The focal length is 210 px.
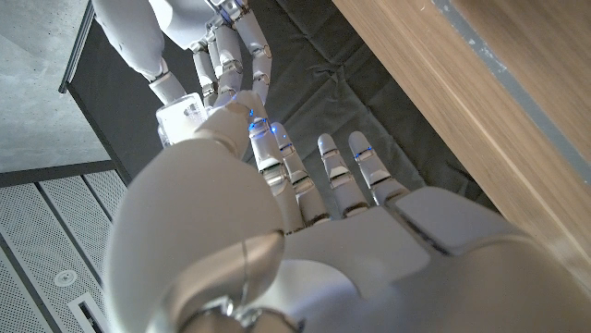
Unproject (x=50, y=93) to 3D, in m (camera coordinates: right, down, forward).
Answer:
(-1.025, -0.305, 0.875)

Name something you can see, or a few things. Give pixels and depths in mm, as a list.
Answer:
- dispenser (180,118): 164 mm

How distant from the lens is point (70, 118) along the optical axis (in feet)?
3.36

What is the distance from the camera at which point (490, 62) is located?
7.46 inches

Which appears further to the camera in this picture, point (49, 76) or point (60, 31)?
point (49, 76)

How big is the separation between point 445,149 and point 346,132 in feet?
0.70

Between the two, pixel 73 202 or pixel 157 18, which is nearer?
pixel 157 18

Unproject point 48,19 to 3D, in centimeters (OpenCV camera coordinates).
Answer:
(-81.0, -46.6, 68.7)

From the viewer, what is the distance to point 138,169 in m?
0.74

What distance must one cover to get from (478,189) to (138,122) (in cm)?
99.3

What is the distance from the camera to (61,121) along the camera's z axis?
3.314 feet

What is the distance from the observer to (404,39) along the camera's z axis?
29.4 centimetres

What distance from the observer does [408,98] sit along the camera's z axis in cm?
46.5

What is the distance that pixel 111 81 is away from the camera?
0.74m

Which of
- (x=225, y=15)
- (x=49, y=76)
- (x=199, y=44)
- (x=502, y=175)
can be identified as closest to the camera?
(x=225, y=15)

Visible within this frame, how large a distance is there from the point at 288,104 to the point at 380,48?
0.802ft

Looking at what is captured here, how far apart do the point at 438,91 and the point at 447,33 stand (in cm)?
11.7

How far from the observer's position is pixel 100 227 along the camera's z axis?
120.0 centimetres
